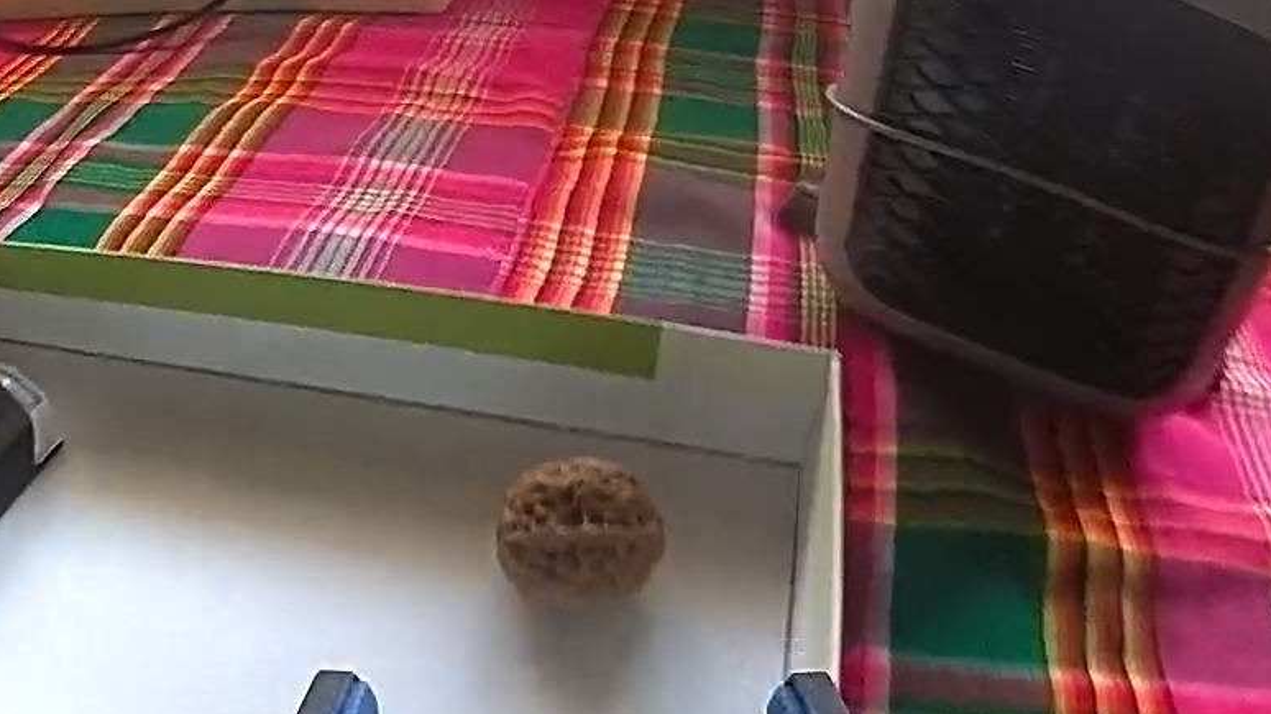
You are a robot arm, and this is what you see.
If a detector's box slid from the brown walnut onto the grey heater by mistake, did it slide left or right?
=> right
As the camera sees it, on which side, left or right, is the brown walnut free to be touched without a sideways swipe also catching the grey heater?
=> left
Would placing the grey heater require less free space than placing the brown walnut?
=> no
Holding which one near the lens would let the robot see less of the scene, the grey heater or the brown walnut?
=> the grey heater
